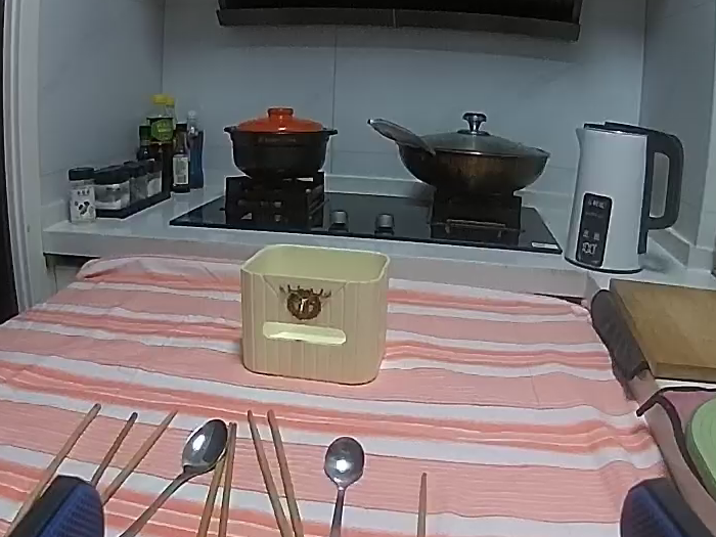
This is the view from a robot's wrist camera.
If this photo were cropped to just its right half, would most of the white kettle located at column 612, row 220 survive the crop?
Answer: yes
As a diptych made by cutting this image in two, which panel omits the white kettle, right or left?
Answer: left
